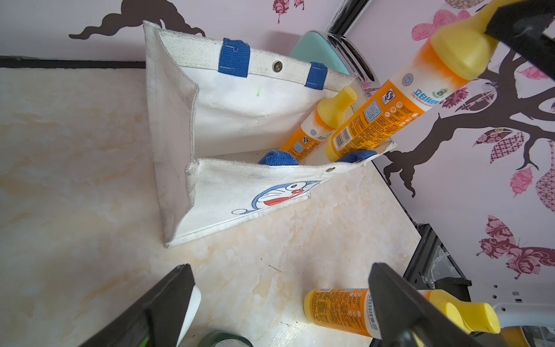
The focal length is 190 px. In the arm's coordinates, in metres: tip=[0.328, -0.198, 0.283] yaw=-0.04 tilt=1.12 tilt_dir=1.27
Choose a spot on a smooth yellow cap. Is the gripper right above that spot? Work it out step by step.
Smooth yellow cap: pixel (463, 46)
Where the gripper would land: (198, 295)
Offset right in the picture ≈ 0.126 m
Offset up in the picture ≈ 0.155 m
Picture right, in the arm's axes = (cos(yaw), sin(yaw)) = (cos(-0.04), sin(-0.04)) = (0.999, -0.040)
Picture up, in the arm's axes = (-sin(yaw), cos(yaw)) = (0.040, 0.999)
Move = offset right * picture right + offset up * picture up = 0.126 * (0.999, -0.040) + 0.155 * (0.040, 0.999) = (0.132, 0.150) m
Goal = tip + move = (0.328, -0.198) + (0.132, 0.150) = (0.460, -0.048) m
Distance to move = sqrt(0.132^2 + 0.150^2) = 0.200 m
Lined up (within 0.02 m)? 0.200 >= 0.02, so no
